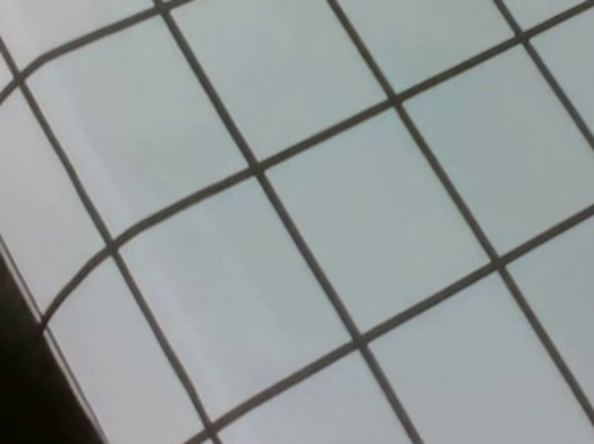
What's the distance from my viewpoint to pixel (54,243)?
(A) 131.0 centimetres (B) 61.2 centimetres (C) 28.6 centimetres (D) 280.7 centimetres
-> C
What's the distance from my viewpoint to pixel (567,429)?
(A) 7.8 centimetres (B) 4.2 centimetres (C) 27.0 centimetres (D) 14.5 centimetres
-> C
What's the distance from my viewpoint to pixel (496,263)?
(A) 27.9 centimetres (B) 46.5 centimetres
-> A
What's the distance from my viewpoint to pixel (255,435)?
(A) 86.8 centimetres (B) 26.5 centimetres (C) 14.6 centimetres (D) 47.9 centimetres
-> B
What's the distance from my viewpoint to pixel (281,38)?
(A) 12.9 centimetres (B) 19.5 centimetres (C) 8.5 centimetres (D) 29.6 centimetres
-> D
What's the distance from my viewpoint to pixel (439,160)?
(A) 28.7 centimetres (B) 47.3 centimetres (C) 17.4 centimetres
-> A
